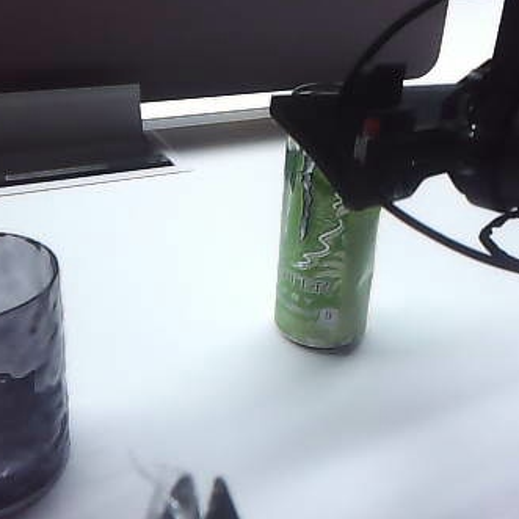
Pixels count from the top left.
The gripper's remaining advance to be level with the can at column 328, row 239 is 26 cm.
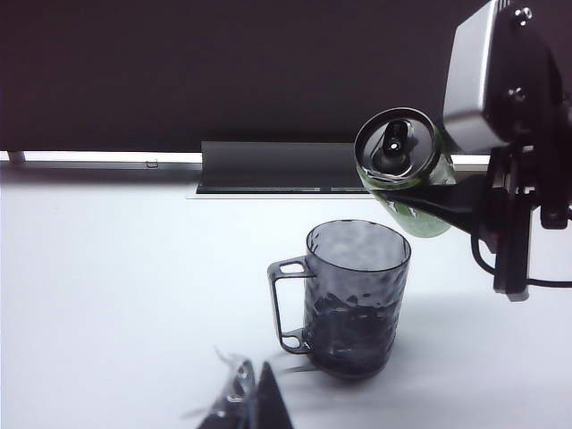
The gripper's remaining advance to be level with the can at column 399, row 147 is 19 cm.
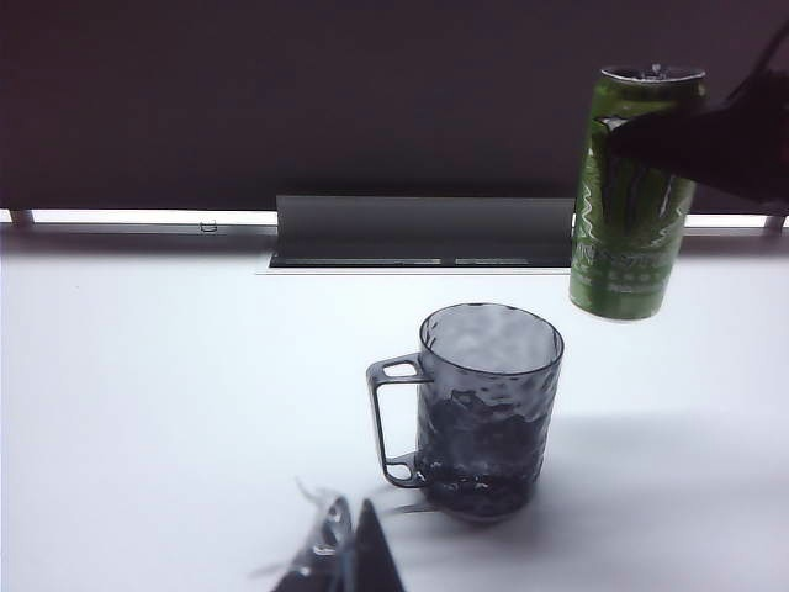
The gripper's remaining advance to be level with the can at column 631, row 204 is 24 cm.
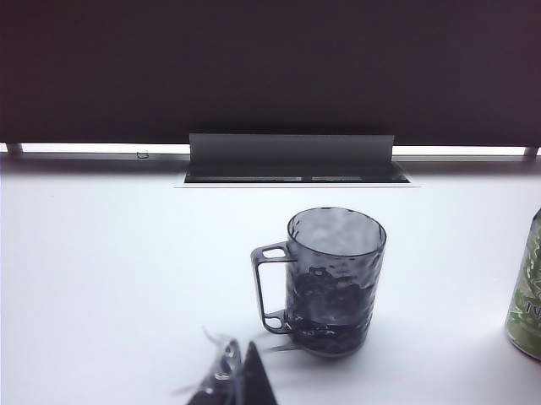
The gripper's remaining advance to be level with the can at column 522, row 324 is 16 cm.
